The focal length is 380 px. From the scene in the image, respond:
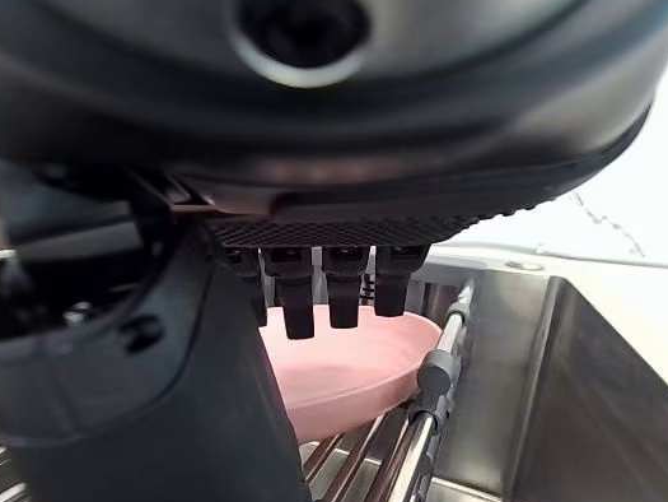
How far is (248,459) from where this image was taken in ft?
0.21

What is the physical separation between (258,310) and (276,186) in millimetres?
99

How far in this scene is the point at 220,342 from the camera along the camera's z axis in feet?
0.20

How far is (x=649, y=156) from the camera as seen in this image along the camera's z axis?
379 mm

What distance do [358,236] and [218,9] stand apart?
56 mm

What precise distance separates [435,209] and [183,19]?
49mm

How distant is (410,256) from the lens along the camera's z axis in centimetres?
12.5

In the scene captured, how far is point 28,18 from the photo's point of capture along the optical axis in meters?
0.04

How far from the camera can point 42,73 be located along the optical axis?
0.05 meters

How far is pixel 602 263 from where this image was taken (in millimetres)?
409

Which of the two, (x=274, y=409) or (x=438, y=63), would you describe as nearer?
(x=438, y=63)

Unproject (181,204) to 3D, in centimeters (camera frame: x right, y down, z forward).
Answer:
(-2.4, -0.7, 6.2)

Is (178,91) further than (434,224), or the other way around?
(434,224)

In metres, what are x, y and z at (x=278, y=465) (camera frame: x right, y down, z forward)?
(-0.011, 0.041, 0.071)

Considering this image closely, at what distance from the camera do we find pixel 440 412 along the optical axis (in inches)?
6.32

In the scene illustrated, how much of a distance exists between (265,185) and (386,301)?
104 millimetres

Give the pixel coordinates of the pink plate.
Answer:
[355,376]

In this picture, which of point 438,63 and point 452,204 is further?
point 452,204
